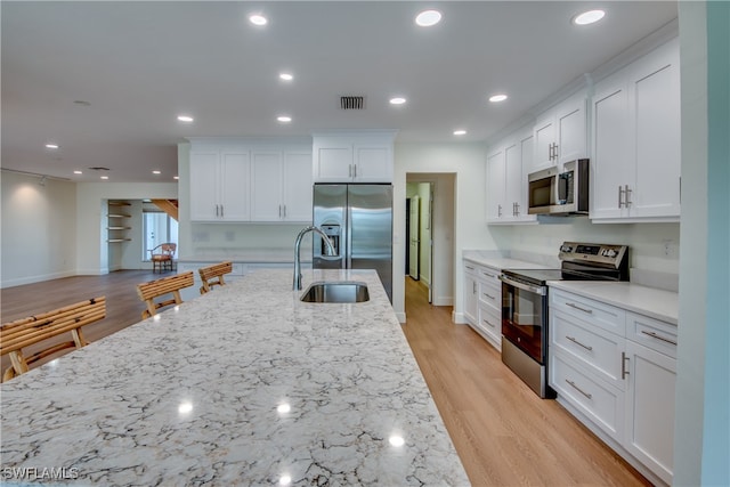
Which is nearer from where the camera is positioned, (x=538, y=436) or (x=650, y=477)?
(x=650, y=477)

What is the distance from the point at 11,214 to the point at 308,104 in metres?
7.81

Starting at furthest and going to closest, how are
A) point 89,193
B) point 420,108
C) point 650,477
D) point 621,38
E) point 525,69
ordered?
1. point 89,193
2. point 420,108
3. point 525,69
4. point 621,38
5. point 650,477

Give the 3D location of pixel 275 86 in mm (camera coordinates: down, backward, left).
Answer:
(-1282, -2908, 729)

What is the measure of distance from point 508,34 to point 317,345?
211 cm

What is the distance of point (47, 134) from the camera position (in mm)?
4402

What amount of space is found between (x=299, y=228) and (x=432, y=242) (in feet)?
7.36

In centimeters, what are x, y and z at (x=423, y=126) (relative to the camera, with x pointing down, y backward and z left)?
(-131, -398, -65)

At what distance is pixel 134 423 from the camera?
2.06ft

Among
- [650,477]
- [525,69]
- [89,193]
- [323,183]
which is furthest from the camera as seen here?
[89,193]

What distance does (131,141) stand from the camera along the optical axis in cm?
484

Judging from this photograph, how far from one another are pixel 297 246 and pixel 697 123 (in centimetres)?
173

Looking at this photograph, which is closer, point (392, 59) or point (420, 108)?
point (392, 59)

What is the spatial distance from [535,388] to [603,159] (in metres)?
1.79

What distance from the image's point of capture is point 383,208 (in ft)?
14.1

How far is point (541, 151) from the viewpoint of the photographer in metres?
3.31

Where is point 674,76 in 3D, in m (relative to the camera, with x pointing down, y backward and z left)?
(-0.92, -1.96, -1.70)

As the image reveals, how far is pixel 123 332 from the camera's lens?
3.97ft

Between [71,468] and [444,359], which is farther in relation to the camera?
[444,359]

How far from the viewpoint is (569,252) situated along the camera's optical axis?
3207mm

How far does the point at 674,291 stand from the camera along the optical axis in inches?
88.7

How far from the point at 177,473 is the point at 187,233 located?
16.2ft

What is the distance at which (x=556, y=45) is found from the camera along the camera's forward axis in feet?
7.37
